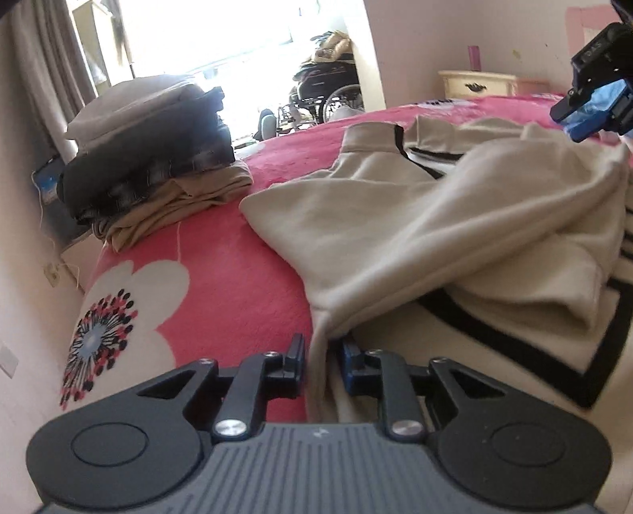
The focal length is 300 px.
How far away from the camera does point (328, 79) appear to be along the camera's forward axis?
1846 millimetres

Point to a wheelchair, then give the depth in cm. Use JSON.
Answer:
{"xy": [330, 93], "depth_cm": 190.2}

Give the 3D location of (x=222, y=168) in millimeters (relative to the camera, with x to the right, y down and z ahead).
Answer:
(-125, -119, 374)

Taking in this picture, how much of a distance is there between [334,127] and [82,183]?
20.02 inches

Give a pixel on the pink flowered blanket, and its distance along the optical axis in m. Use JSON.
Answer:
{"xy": [221, 278], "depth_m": 0.238}

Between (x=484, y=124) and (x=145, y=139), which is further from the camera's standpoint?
(x=484, y=124)

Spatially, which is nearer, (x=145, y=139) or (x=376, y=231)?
(x=376, y=231)

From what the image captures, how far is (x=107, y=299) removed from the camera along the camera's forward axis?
26.3 centimetres

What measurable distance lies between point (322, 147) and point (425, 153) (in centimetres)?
19.0

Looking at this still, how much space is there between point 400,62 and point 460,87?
385 mm

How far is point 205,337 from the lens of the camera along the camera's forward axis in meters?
0.185

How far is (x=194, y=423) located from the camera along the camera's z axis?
6.6 centimetres

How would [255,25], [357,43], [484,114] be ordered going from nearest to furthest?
[484,114], [357,43], [255,25]

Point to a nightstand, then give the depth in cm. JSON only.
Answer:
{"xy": [477, 84], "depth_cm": 124.2}

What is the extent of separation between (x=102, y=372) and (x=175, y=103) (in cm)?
33.9

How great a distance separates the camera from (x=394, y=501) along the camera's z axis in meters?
0.038

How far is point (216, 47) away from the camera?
2437mm

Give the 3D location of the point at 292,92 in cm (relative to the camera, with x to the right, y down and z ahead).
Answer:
(-17.9, -121.9, 197.1)

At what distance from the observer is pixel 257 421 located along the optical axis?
0.211 ft

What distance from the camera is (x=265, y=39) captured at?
2567 mm
